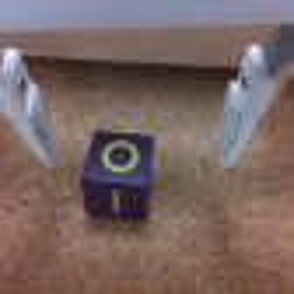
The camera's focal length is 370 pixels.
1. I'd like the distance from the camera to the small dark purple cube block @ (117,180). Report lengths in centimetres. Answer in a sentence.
The small dark purple cube block @ (117,180) appears at a camera distance of 18.6 cm.
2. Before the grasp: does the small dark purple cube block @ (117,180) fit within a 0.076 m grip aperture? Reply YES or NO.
YES
